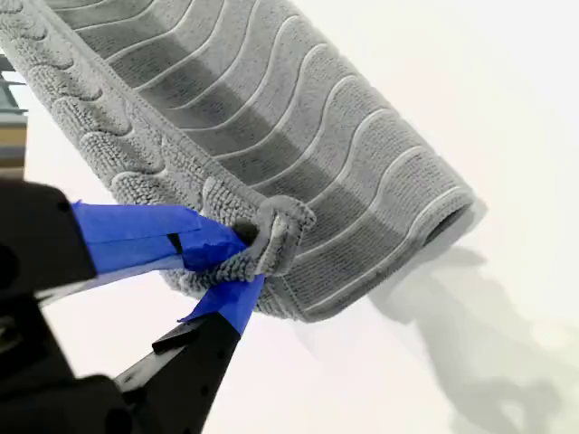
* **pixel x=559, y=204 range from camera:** 0.166 metres.
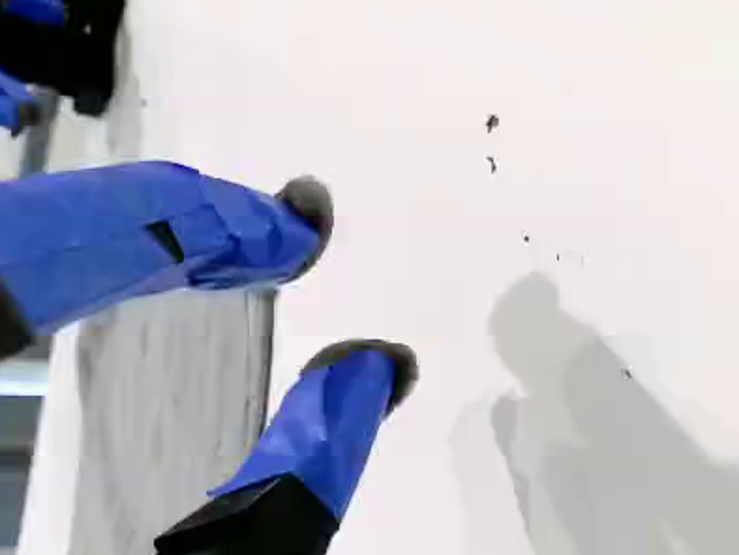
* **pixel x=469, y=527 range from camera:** 0.159 metres.
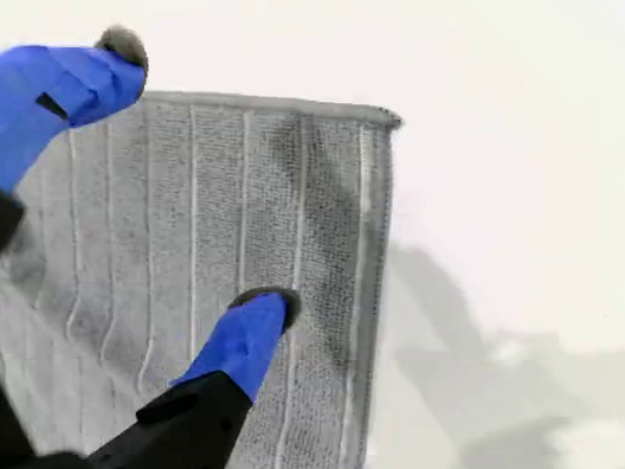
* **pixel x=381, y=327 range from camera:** 0.185 metres.
